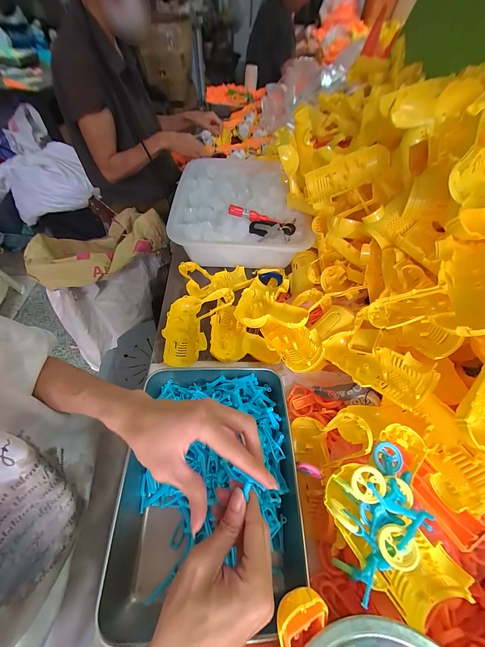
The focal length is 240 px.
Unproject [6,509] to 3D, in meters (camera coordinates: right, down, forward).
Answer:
(-0.243, 0.192, 0.247)

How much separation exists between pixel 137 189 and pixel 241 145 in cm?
40.4

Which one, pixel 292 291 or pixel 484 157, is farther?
pixel 292 291

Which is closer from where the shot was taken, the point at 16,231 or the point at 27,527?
the point at 27,527

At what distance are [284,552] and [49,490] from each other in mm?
273

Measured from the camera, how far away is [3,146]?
122.1 centimetres

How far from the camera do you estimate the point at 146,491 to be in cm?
29.2

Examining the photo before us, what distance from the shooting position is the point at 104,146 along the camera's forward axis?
0.678 m

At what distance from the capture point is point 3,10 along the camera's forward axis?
1.167m

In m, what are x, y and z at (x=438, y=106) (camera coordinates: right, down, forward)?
(0.275, -0.304, 0.337)

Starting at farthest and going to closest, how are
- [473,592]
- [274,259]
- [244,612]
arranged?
[274,259]
[473,592]
[244,612]

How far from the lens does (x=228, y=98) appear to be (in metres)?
1.131

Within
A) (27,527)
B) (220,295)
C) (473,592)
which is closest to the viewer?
(473,592)

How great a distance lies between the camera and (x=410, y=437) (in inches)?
10.28

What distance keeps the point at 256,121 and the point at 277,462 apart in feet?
3.892

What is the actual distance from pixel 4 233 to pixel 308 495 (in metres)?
1.860

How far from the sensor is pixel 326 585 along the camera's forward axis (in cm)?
25.0

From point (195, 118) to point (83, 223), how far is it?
3.189 feet

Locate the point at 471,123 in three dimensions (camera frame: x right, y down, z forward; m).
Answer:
(0.257, -0.224, 0.269)

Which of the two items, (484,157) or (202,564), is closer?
(202,564)

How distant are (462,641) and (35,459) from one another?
17.49 inches

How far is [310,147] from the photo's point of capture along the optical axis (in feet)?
1.629

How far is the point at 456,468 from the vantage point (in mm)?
260
